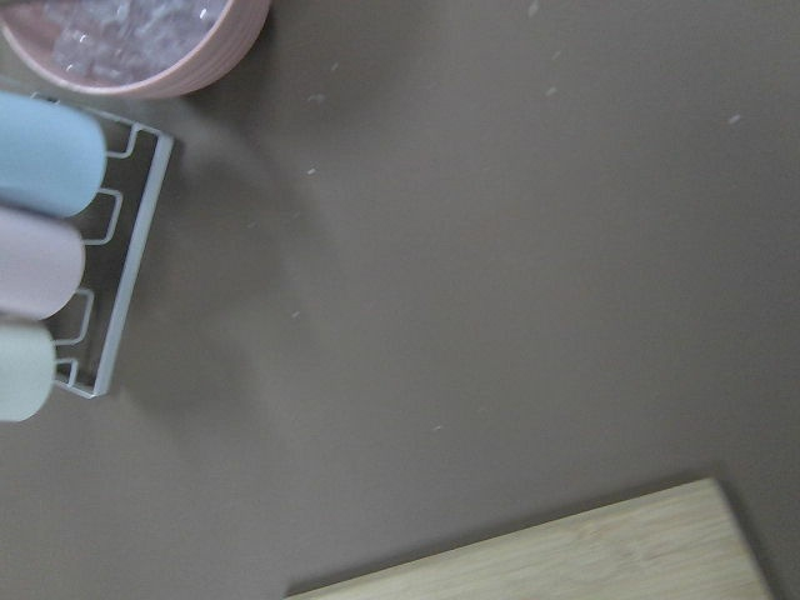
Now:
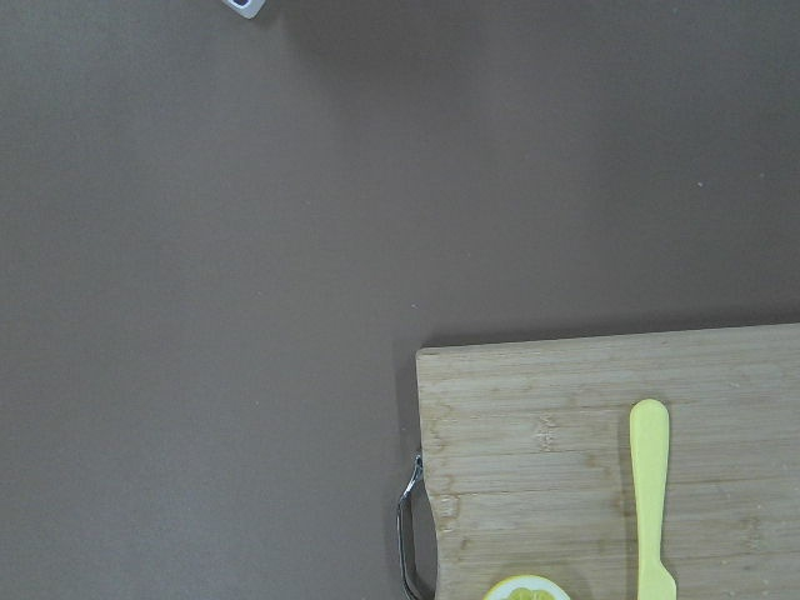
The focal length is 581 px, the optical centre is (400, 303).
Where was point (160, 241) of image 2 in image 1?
[99, 559]
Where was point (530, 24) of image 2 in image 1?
[279, 346]
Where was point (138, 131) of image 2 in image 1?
[67, 488]
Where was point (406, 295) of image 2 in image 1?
[259, 563]
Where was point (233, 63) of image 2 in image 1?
[107, 427]
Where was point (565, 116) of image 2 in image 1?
[324, 405]
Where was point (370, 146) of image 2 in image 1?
[204, 462]
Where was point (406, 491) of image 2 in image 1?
out of view
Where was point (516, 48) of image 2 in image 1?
[275, 366]
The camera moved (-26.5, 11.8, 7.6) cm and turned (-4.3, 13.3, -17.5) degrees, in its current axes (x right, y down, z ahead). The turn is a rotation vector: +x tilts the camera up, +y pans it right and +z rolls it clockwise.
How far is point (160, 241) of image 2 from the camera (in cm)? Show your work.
Same point in image 1: (99, 559)
Lens distortion: small
Corrected for the turn = (99, 559) rotated by (4.3, -13.3, 17.5) degrees = (-158, 411)
Disparity in x = -158 − 160 = -318 px
Pixels from centre = -158 − 400 = -558 px
Depth = (focal length × move right − pixels from centre × move ahead) / disparity = (581 × (-26.5) − (-558) × 7.6) / (-318) = (-15396.5 − (-4240.8)) / (-318) = -11155.7 / (-318) = 35.1 cm
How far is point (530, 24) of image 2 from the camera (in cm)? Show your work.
Same point in image 1: (279, 346)
Lens distortion: small
Corrected for the turn = (279, 346) rotated by (4.3, -13.3, 17.5) degrees = (129, 241)
Disparity in x = 129 − 530 = -401 px
Pixels from centre = 129 − 400 = -271 px
Depth = (focal length × move right − pixels from centre × move ahead) / disparity = (581 × (-26.5) − (-271) × 7.6) / (-401) = (-15396.5 − (-2059.6)) / (-401) = -13336.9 / (-401) = 33.3 cm
